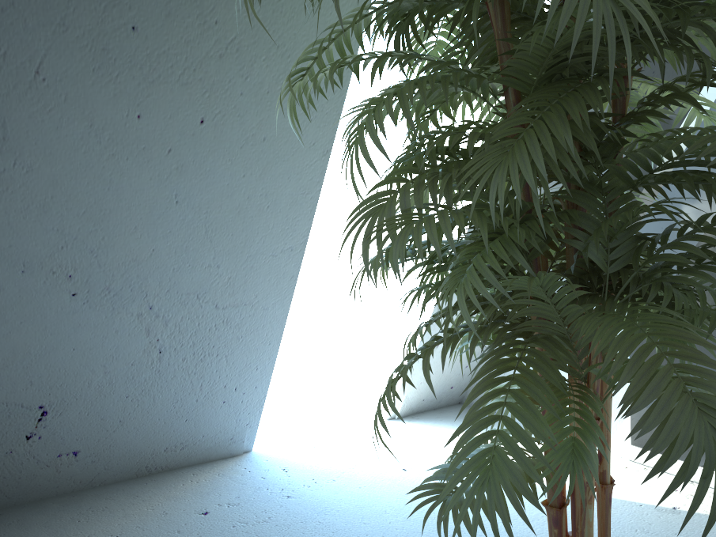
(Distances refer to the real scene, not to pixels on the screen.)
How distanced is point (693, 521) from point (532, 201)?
56.8 inches

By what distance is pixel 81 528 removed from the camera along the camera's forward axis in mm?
2277

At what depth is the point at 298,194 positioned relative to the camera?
2.15 meters

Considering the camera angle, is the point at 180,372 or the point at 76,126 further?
the point at 180,372

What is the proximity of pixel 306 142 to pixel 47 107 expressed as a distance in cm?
69

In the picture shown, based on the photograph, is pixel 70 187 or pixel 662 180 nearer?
pixel 662 180

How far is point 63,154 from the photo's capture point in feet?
5.69

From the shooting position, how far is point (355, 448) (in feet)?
9.50

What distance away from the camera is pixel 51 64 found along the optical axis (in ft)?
5.20

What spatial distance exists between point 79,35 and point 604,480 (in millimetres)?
1423

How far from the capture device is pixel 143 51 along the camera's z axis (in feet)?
5.44

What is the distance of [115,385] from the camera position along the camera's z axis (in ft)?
7.65

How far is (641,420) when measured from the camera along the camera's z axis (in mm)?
824

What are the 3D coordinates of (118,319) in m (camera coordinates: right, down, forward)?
(-0.73, 0.15, 2.15)

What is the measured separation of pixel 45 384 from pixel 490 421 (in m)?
1.66

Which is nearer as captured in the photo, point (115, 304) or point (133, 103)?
point (133, 103)

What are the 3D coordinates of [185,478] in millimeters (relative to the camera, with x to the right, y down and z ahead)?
(-658, 800, 2674)

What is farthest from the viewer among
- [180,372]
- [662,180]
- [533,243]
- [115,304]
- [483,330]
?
[180,372]

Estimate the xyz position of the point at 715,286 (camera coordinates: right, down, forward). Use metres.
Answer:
(0.58, 0.03, 1.13)

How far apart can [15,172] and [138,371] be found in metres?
0.85

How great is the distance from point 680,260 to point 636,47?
0.34 metres

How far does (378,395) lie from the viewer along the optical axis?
3302mm

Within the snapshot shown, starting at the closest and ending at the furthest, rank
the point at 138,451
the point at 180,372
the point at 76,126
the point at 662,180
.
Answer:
the point at 662,180
the point at 76,126
the point at 180,372
the point at 138,451
